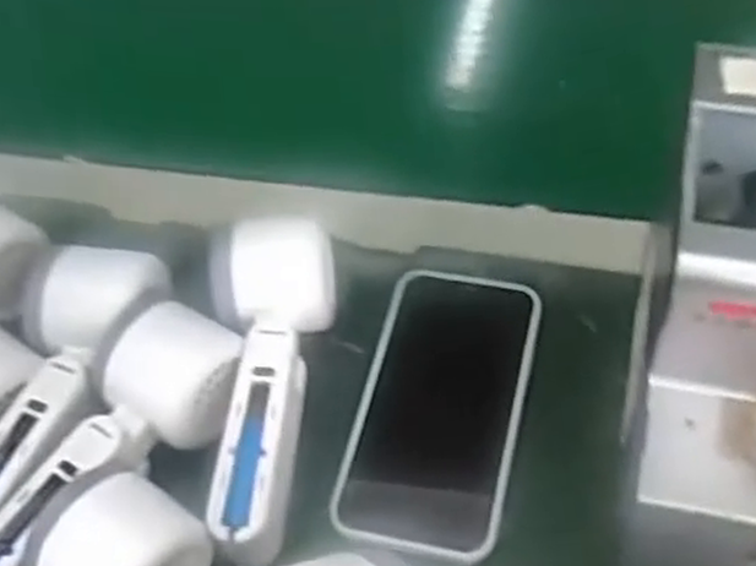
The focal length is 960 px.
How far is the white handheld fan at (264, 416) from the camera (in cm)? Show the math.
Opposite edges: (270, 217), (268, 565)
True span ≈ 15.7 cm
Apparent span = √((270 − 268)² + (565 − 217)²) = 348 px
Depth = focal length × true span / apparent span = 960 × 15.7 / 348 = 43.3 cm
